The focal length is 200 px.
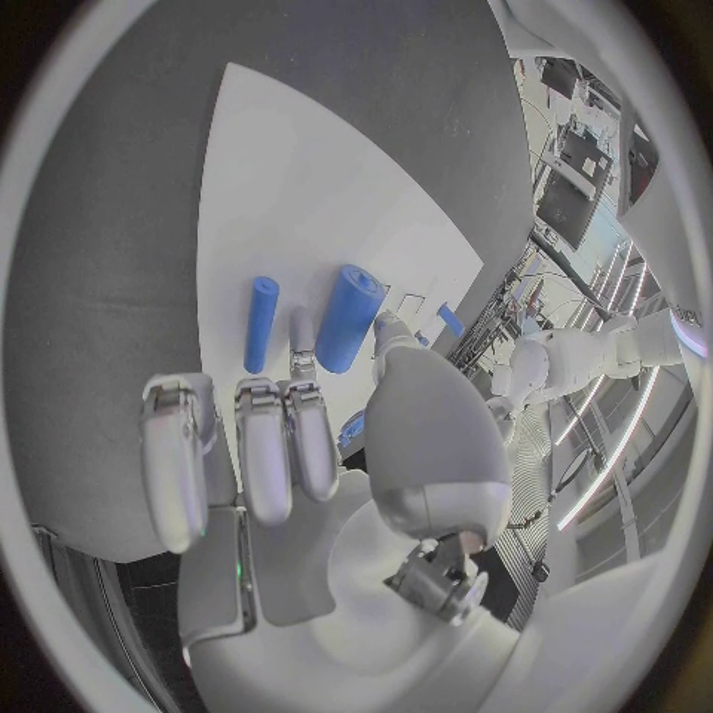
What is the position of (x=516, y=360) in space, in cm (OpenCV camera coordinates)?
(30.6, 0.7, 29.6)

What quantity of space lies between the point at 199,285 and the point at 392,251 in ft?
0.443

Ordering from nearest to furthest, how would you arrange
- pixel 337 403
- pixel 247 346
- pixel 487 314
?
pixel 247 346 → pixel 337 403 → pixel 487 314

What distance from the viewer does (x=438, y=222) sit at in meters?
0.162

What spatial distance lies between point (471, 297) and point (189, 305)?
18.15 inches

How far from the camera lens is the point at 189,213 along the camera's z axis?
0.062 meters

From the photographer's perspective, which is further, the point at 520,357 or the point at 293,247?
the point at 520,357

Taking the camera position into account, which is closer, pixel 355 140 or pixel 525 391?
pixel 355 140

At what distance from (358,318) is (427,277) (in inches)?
4.70

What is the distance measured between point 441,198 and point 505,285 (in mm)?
593

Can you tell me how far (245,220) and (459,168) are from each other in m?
0.176

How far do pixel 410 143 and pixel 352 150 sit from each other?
45 millimetres

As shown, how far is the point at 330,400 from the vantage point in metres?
0.254

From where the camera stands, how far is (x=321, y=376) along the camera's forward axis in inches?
8.14

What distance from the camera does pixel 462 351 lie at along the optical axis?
0.670 meters

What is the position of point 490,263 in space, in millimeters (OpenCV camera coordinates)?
(287, -151, 335)

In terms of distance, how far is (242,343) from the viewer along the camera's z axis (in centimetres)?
12.1

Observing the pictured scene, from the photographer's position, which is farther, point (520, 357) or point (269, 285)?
point (520, 357)

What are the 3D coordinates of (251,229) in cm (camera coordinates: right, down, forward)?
(-4.8, -4.9, 8.3)

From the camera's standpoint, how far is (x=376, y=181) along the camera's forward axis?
0.105 meters

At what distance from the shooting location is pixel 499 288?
21.02 inches

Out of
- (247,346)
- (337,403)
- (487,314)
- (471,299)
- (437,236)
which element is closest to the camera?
(247,346)

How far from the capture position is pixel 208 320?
3.79 inches
